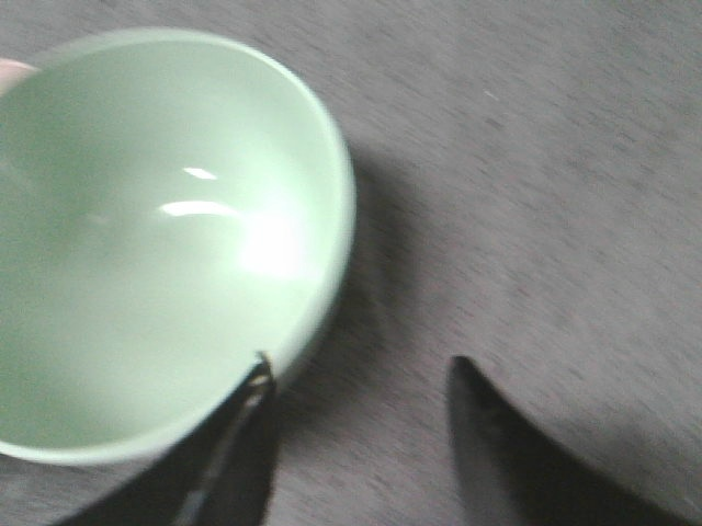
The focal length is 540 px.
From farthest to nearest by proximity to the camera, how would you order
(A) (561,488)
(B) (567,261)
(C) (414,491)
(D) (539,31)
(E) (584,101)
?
1. (D) (539,31)
2. (E) (584,101)
3. (B) (567,261)
4. (C) (414,491)
5. (A) (561,488)

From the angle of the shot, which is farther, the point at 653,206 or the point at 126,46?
the point at 653,206

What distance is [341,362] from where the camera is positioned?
0.28m

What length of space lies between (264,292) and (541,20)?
29.1cm

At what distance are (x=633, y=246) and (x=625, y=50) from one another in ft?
0.52

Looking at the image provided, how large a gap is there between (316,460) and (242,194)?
146 mm

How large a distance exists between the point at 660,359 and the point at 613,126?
0.15 m

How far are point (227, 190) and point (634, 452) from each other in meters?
0.24

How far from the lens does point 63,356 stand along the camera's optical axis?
0.864ft

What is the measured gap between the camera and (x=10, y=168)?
0.27 meters

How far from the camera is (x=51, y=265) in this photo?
0.28 metres

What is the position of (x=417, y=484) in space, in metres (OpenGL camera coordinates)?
(0.029, -0.109, -0.252)

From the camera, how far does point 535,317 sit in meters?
0.29

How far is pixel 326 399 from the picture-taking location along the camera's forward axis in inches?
10.84

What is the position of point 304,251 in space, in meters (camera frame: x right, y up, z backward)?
(-0.027, 0.000, -0.283)

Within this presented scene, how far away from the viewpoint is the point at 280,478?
0.10 meters

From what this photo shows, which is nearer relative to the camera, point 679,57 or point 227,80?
point 227,80

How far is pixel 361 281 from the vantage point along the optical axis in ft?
1.01

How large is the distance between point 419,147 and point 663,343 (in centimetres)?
18.0

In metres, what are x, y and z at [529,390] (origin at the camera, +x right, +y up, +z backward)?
(0.087, -0.070, -0.270)

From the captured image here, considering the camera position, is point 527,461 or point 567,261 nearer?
point 527,461

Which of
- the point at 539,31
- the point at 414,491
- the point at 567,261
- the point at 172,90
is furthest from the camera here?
the point at 539,31

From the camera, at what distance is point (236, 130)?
0.29 metres
